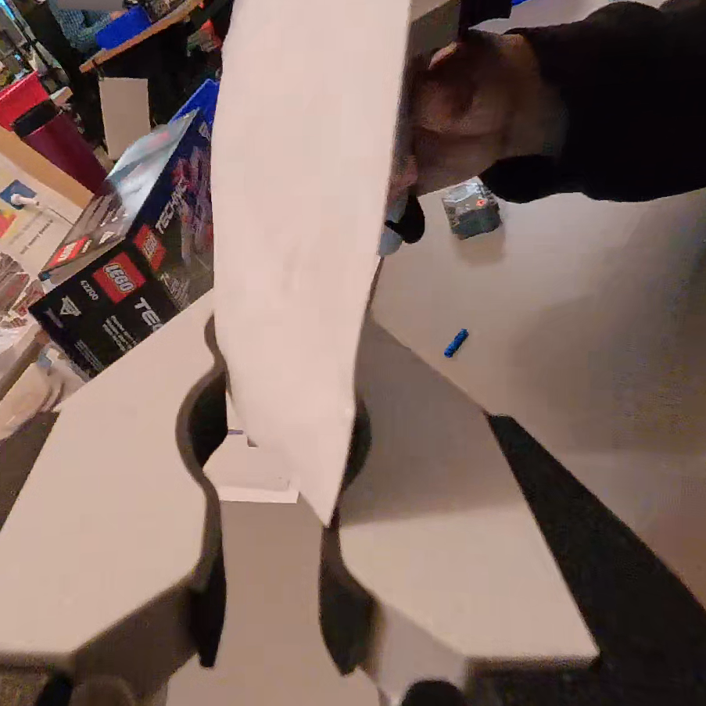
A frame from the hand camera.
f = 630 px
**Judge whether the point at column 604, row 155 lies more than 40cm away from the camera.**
No.

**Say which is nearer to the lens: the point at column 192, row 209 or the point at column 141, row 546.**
That's the point at column 141, row 546.

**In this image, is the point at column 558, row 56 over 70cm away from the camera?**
No.

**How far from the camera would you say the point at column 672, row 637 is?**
About 7.1cm.

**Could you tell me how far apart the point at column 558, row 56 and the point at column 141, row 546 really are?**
Close to 31.4cm.

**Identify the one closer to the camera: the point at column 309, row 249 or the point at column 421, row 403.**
It's the point at column 309, row 249.

